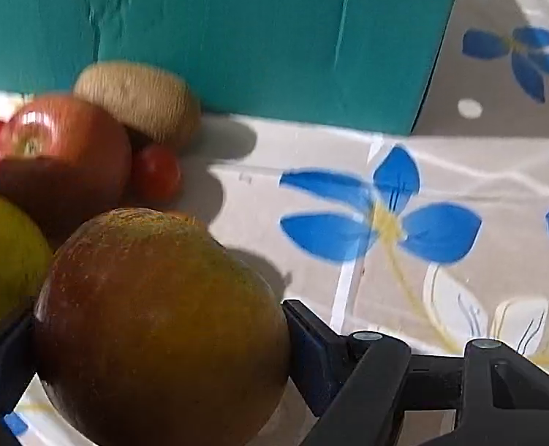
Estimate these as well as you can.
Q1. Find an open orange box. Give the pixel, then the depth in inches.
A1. I don't see any open orange box in this image.

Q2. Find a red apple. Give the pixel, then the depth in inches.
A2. <58, 163>, 8.3 inches

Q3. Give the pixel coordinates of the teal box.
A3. <190, 17>

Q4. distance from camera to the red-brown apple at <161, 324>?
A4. 3.8 inches

